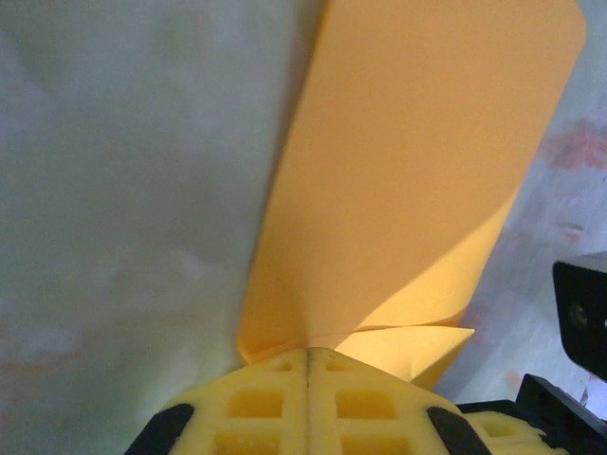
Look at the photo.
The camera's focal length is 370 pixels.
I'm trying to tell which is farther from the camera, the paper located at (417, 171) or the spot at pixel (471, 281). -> The spot at pixel (471, 281), it's more distant.
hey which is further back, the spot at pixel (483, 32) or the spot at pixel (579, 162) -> The spot at pixel (579, 162) is the farther one.
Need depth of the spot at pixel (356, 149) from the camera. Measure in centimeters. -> About 8.4 cm from the camera.
